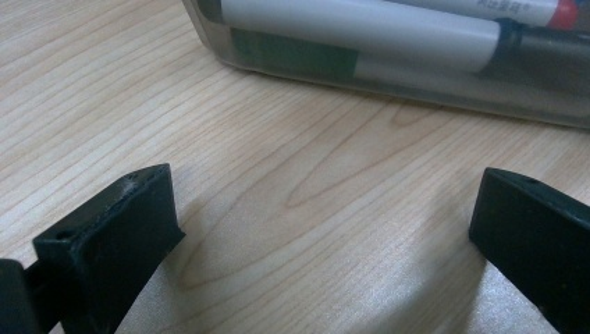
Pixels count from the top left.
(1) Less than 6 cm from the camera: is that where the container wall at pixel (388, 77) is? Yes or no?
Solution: No.
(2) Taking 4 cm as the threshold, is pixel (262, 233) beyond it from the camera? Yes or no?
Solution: Yes.
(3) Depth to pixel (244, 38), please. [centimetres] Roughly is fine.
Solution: ~10 cm.
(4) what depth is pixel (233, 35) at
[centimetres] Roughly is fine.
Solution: ~10 cm.
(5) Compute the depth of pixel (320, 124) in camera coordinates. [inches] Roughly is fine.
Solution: ~5 in.
